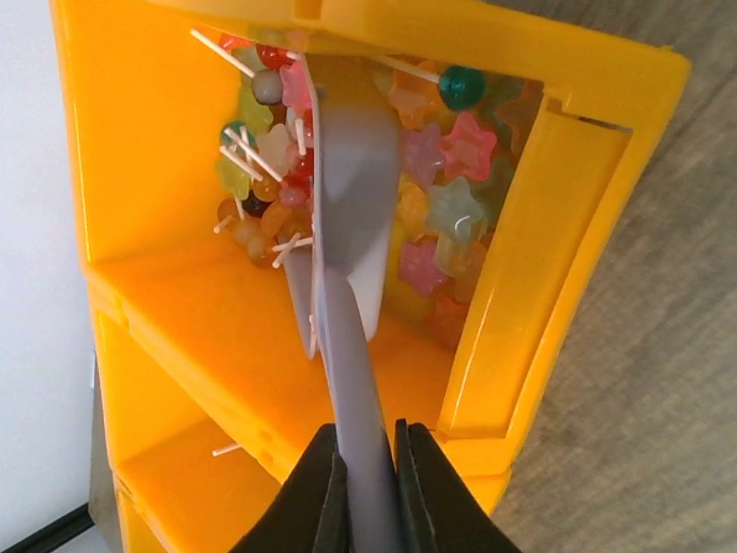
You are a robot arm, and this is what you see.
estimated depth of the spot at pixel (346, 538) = 6.9 centimetres
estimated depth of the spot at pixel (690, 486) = 14.7 centimetres
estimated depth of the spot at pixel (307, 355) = 16.5 centimetres
